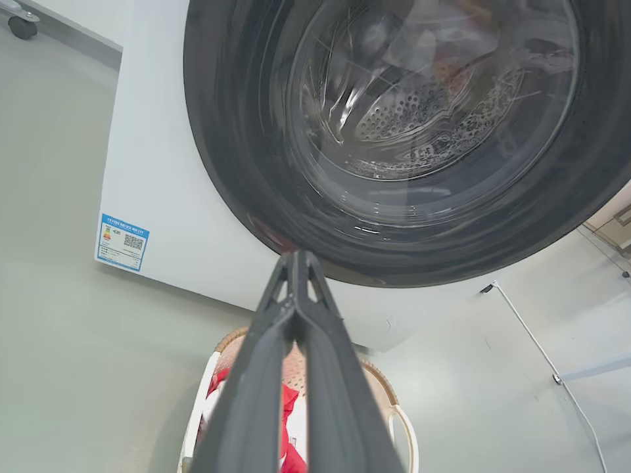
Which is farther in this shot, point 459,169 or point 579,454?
point 579,454

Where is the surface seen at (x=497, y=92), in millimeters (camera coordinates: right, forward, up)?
(203, 372, 160)

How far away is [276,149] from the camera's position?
1.223 feet

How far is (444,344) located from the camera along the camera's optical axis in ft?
3.105

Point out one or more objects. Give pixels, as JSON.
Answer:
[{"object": "basket", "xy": [380, 388]}]

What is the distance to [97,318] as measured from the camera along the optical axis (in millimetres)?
471

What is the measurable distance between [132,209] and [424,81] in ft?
1.325

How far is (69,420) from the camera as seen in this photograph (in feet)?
1.206

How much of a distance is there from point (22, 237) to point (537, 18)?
2.406 feet

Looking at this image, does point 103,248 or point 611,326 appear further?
point 611,326

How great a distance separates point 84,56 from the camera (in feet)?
2.903

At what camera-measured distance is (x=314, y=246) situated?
17.37 inches

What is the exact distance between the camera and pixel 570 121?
358mm

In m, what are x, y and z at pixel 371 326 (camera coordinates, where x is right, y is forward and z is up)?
(0.109, 0.633, -0.178)

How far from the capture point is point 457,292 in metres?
0.561

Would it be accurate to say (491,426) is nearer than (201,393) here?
No

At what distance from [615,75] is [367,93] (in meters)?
0.234

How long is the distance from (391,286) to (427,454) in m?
0.436
